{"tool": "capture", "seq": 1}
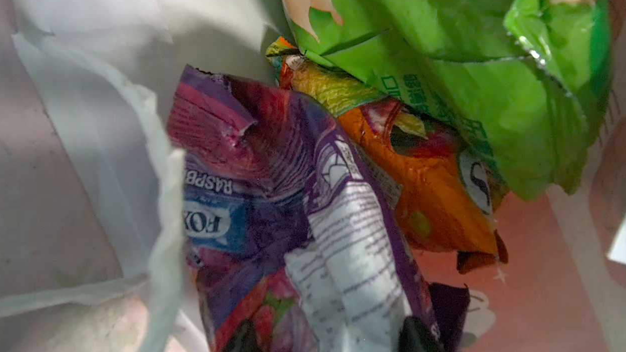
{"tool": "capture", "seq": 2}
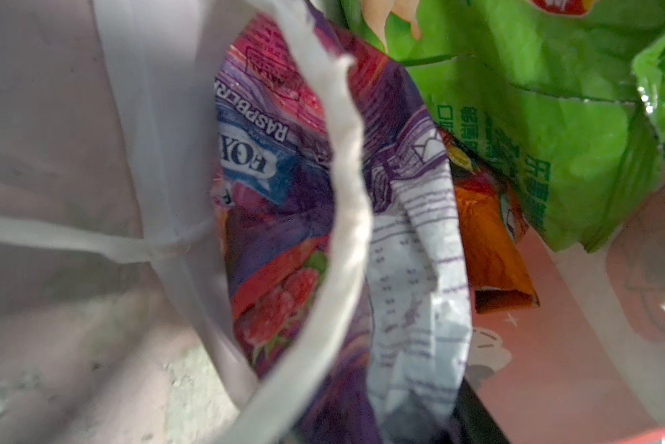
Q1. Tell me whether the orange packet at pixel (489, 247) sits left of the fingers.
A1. No.

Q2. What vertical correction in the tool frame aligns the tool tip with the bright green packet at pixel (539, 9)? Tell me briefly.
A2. Around 8.6 cm up, I think.

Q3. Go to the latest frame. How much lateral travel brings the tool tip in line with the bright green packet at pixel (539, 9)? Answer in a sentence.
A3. My estimate is 5.4 cm right.

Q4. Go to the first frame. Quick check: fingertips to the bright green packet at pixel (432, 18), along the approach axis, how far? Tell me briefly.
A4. 5.0 cm or so.

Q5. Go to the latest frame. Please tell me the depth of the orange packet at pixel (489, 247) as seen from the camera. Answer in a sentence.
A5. It's about 13.9 cm away.

